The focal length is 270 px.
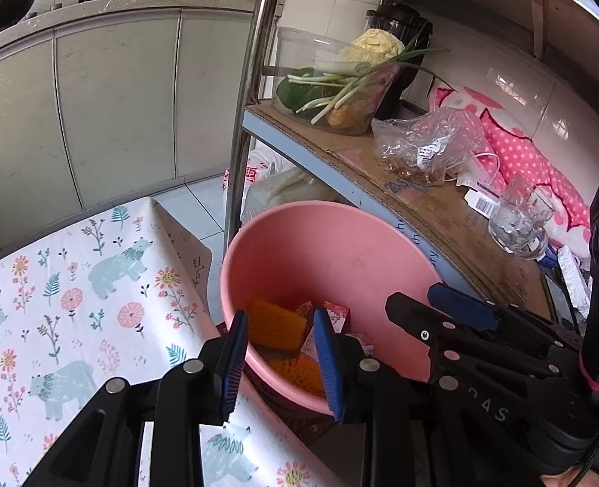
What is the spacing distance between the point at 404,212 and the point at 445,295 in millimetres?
153

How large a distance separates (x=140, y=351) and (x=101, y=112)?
808 mm

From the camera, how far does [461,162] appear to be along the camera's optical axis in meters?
0.323

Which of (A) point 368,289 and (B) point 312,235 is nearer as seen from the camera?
(B) point 312,235

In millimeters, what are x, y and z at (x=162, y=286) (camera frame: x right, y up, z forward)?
(-104, -33, 181)

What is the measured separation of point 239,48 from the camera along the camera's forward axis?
74.1 centimetres

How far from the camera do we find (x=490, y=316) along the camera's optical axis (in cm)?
13.3

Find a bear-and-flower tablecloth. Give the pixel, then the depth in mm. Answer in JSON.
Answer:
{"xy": [70, 285], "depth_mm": 160}

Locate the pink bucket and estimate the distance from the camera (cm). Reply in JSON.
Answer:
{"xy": [328, 259], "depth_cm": 34.7}

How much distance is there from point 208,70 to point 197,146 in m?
0.310

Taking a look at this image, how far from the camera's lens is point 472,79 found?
0.426 metres

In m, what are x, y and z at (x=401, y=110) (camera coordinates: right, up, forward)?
(0.258, 0.329, 0.565)

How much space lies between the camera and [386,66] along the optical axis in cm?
33.4

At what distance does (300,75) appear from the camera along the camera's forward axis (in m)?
0.361

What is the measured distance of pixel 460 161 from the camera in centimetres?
31.7

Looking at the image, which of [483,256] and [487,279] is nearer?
[487,279]

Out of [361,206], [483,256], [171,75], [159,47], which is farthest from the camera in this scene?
[171,75]

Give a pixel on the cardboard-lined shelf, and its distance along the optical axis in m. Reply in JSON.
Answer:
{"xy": [435, 212], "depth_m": 0.297}

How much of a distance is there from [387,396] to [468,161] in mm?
450

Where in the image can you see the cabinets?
(70, 108)

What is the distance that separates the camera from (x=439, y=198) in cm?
32.6
